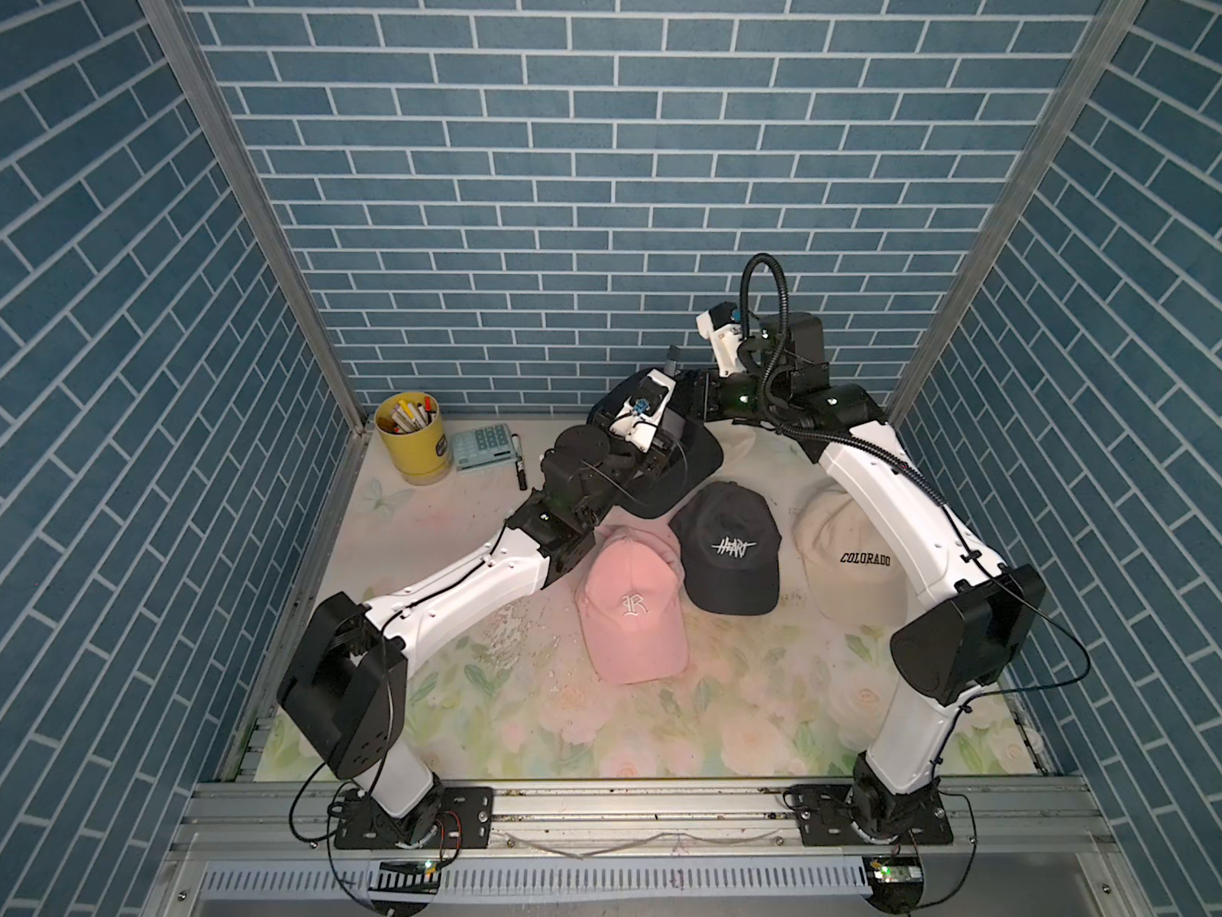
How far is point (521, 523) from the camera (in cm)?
60.2
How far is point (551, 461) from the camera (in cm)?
57.0
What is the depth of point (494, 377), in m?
1.199
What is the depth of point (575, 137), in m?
0.830
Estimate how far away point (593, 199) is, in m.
0.902
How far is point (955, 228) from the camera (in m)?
0.945
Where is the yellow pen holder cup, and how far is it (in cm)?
(409, 426), 107.0 cm
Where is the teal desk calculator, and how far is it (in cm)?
(474, 448), 114.9 cm
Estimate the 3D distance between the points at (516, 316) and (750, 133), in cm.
49.9
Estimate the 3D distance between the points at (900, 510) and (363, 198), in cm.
89.9
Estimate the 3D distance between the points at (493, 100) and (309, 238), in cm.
39.6
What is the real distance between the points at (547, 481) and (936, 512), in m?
0.370
